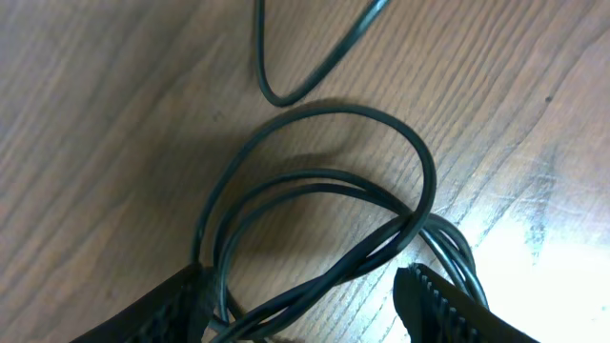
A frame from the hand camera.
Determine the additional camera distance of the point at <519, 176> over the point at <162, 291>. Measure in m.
0.081m
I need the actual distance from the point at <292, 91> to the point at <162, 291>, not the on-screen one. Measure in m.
0.122m
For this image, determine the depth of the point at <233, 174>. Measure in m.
0.170m
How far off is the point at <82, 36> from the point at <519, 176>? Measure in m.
0.258m
